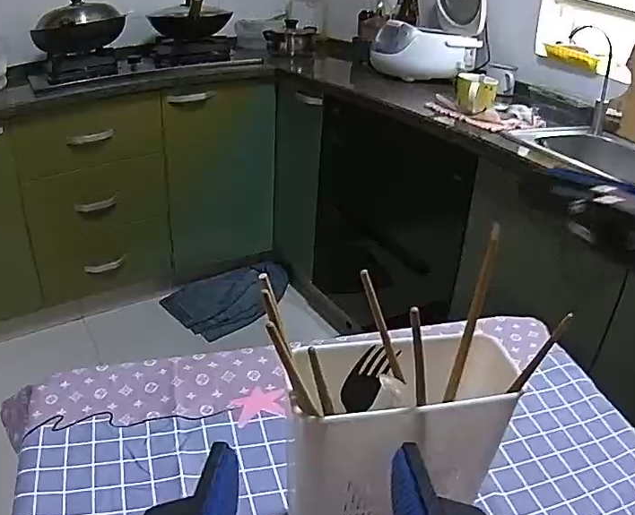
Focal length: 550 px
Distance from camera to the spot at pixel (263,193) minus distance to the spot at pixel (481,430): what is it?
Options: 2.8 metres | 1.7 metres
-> 1.7 metres
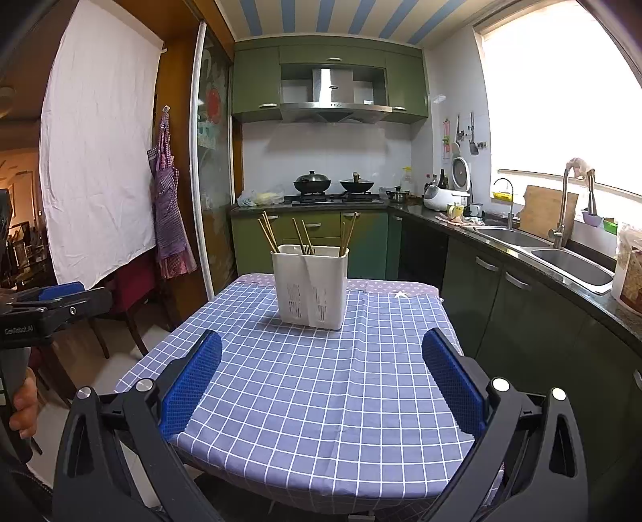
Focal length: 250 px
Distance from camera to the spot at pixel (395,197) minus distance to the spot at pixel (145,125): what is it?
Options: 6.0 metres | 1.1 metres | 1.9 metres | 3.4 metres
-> 1.1 metres
